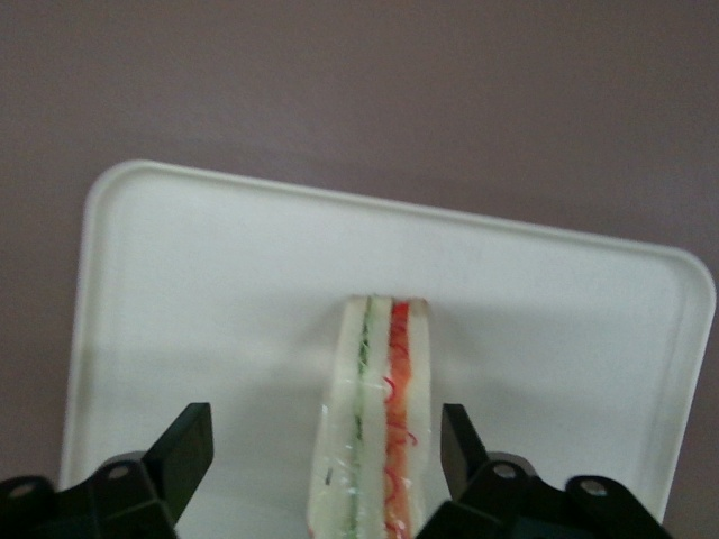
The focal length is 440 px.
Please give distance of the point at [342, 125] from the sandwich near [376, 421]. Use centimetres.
About 16.6 cm
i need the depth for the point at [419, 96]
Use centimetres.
About 25.4 cm
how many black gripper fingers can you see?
Two
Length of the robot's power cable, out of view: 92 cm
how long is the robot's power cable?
The power cable is 92 cm long.
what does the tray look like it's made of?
It looks like smooth white plastic.
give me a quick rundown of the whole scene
A white rectangular tray with rounded corners sits at a slight tilt on a plain brownish surface. A sandwich with green and red filling layers lies on it, cut off by the bottom of the frame. Black gripper fingers reach in from the bottom on either side of the sandwich.
